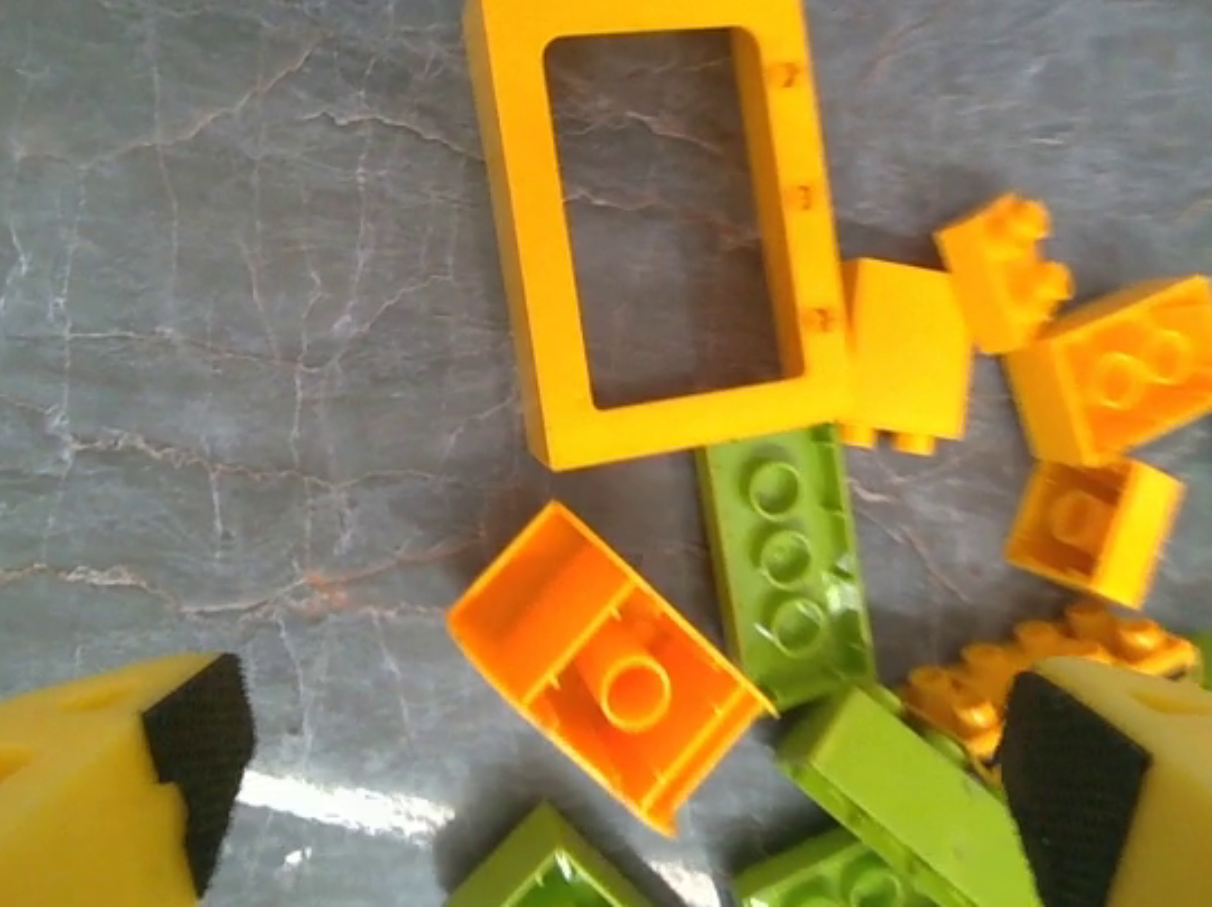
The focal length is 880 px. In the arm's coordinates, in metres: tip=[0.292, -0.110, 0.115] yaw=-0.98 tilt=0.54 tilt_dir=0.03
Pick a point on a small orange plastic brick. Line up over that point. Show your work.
Small orange plastic brick: pixel (567, 632)
Going straight down, the gripper lands at: (503, 549)
Error right in the image ≈ 0.009 m
Error up in the image ≈ -0.012 m
Image right, in the arm's axes = (cos(yaw), sin(yaw)) = (cos(-0.98), sin(-0.98)) = (0.557, -0.830)
Image up, in the arm's axes = (-sin(yaw), cos(yaw)) = (0.830, 0.557)
Move = error right × image right + error up × image up = 0.009 × (0.557, -0.830) + (-0.012) × (0.830, 0.557) = (-0.005, -0.014) m
Target = tip + move = (0.292, -0.110) + (-0.005, -0.014) = (0.287, -0.124) m
Distance to move = √((-0.005)² + (-0.014)²) = 0.015 m
Lined up before the move (within 0.02 m)? 0.015 < 0.02, so yes
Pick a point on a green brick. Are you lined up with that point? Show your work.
Green brick: pixel (771, 491)
Going straight down, the gripper lands at: (503, 549)
Error right in the image ≈ 0.063 m
Error up in the image ≈ 0.007 m
Image right, in the arm's axes = (cos(yaw), sin(yaw)) = (cos(-0.98), sin(-0.98)) = (0.557, -0.830)
Image up, in the arm's axes = (-sin(yaw), cos(yaw)) = (0.830, 0.557)
Move = error right × image right + error up × image up = 0.063 × (0.557, -0.830) + 0.007 × (0.830, 0.557) = (0.041, -0.048) m
Target = tip + move = (0.292, -0.110) + (0.041, -0.048) = (0.333, -0.158) m
Distance to move = √(0.041² + (-0.048)²) = 0.063 m
Lined up (within 0.02 m)? 0.063 ≥ 0.02, so no
